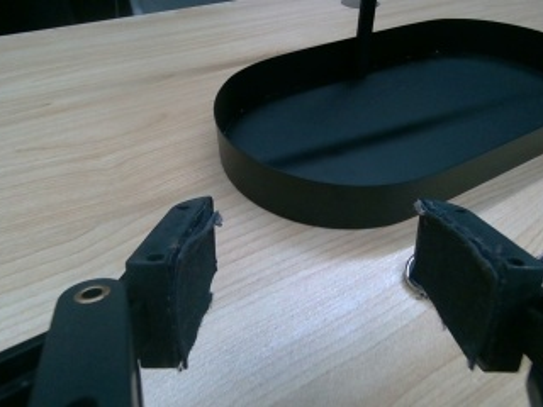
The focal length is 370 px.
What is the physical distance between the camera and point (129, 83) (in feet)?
1.021

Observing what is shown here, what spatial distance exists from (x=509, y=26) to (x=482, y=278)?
0.336 meters

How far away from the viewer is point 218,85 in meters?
0.306

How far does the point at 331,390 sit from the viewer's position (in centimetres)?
13.4

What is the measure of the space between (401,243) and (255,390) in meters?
0.099

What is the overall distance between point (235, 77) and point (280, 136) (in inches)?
1.95

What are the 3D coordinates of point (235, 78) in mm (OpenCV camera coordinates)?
(-24, -83, 245)

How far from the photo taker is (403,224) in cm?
19.1

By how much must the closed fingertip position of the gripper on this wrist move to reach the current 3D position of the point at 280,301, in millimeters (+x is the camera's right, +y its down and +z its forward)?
(-8, 35, 47)

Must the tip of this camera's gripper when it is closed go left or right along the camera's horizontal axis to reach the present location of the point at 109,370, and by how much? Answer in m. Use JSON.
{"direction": "left", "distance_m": 0.035}

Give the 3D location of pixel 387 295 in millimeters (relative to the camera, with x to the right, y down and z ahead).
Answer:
(51, 41, 161)

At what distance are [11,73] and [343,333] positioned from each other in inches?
14.05

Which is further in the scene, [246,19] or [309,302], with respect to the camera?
[246,19]

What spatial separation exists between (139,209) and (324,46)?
18.4 cm

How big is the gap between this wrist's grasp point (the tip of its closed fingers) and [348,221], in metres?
0.077

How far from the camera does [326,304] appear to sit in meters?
0.159

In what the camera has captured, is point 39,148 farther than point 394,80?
No

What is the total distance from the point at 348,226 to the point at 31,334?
0.148 metres

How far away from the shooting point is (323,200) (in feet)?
0.585

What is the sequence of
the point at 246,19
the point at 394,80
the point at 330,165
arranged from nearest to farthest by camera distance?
the point at 330,165 → the point at 394,80 → the point at 246,19

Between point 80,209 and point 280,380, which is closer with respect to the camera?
point 280,380

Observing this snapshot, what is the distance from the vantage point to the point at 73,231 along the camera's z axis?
19.2cm

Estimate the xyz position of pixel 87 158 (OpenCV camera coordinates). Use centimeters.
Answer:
(-11.7, -2.9, 23.7)

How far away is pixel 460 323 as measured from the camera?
79mm

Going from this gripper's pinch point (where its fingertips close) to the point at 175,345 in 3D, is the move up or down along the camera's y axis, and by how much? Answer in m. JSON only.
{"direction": "down", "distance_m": 0.021}

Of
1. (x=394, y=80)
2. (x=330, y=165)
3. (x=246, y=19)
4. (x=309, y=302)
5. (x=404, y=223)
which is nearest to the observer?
(x=309, y=302)

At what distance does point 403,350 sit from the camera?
0.472ft
